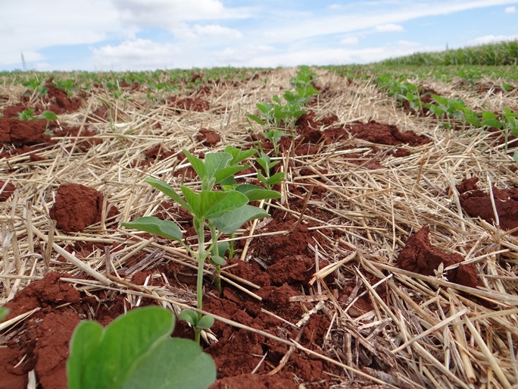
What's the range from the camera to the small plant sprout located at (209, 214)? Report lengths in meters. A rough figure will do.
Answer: About 0.35 m.
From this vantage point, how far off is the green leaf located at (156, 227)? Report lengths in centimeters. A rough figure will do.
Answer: About 35 cm.
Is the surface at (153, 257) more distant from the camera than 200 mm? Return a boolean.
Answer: True
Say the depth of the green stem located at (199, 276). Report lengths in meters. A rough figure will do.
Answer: About 0.36 m.
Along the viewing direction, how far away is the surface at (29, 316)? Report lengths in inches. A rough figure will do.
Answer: About 14 in.
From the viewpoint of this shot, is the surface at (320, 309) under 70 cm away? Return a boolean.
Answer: True
